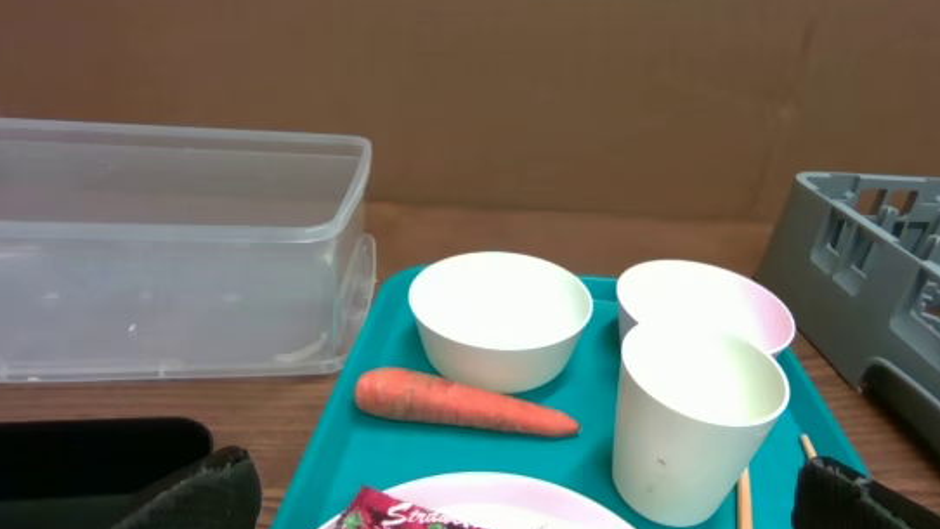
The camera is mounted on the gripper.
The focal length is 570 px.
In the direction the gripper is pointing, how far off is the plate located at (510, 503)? Around 12.3 cm forward.
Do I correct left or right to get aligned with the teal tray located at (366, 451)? For the teal tray, it's left.
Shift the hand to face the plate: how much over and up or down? 0.8 cm to the left and 14.2 cm down, then it's aligned.
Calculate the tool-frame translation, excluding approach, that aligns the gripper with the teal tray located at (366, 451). The in-plane displacement from the gripper axis to the teal tray located at (366, 451) amounts to 8.8 cm to the left and 14.7 cm down.
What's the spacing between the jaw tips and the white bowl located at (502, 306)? Approximately 32.3 cm.
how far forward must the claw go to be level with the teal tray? 16.3 cm more.
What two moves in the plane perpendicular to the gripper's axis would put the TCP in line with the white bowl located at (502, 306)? In the gripper's frame, pointing the fingers straight at the white bowl located at (502, 306) calls for a shift of 2.0 cm to the left and 13.0 cm down.
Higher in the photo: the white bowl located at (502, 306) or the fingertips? The white bowl located at (502, 306) is higher in the photo.
